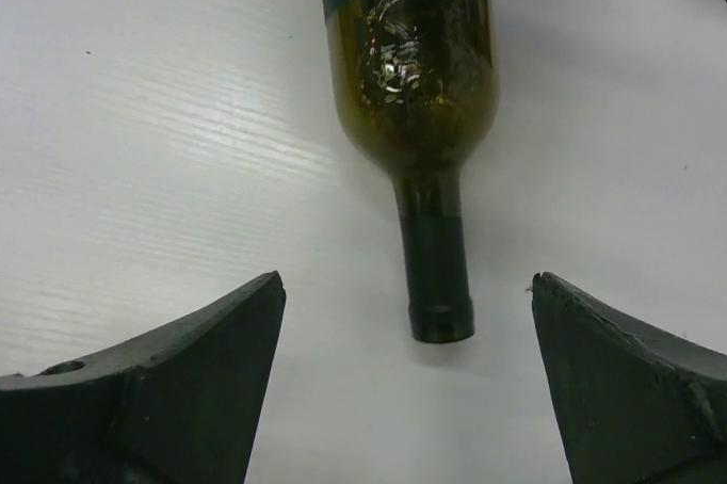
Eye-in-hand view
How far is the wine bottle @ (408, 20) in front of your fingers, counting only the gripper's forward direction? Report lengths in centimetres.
9.2 cm

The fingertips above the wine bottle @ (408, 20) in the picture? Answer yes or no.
no

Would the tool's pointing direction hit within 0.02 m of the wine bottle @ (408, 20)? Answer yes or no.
no

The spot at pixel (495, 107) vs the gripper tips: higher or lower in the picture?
higher

